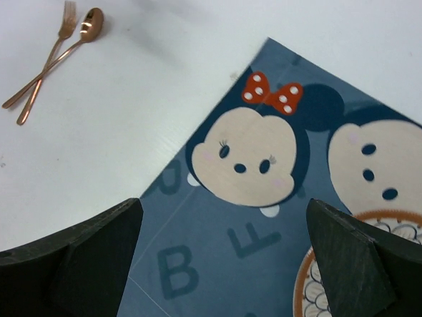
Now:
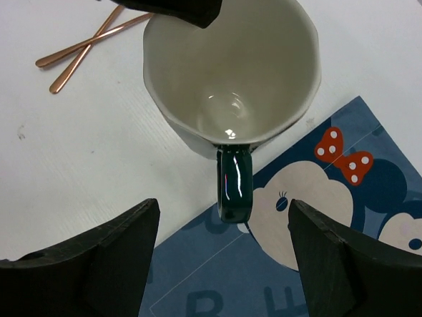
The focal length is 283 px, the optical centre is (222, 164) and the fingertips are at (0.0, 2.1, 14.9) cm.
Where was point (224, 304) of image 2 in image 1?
[193, 255]
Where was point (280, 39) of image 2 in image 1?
out of view
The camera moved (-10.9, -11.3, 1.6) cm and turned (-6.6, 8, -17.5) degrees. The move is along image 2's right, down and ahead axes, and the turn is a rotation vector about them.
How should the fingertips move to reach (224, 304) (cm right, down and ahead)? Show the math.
Match in image 1: (193, 255)
Lens distortion: small
Corrected for the turn = (193, 255) rotated by (6.6, -8, 17.5) degrees = (133, 204)
Disparity in y = 204 - 304 = -100 px
Pixels from centre = 204 - 164 = 40 px
Depth = (focal length * move down - pixels from centre * move ahead) / disparity = (283 * (-11.3) - 40 * 1.6) / (-100) = (-3197.9 - 64) / (-100) = -3261.9 / (-100) = 32.6 cm
Right of the camera = (x - centre x) * depth / focal length = (224 - 222) * 32.6 / 283 = 0.2 cm
Down from the camera = (y - centre y) * depth / focal length = (304 - 164) * 32.6 / 283 = 16.1 cm
Offset = (right, down, depth) - fingertips = (0.2, 16.1, 32.6) - (0.0, 2.1, 14.9) = (0.2, 14.0, 17.7) cm
Is that point where the fingertips would close? no
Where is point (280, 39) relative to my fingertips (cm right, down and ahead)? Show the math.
Match in image 1: out of view, so can't triangulate
Estimated depth ~ 14.6 cm
Right of the camera = (x - centre x) * depth / focal length = (280 - 222) * 14.6 / 283 = 3.0 cm
Down from the camera = (y - centre y) * depth / focal length = (39 - 164) * 14.6 / 283 = -6.4 cm
Offset = (right, down, depth) - fingertips = (3.0, -6.4, 14.6) - (0.0, 2.1, 14.9) = (3.0, -8.5, -0.3) cm
Is that point where the fingertips would close? no
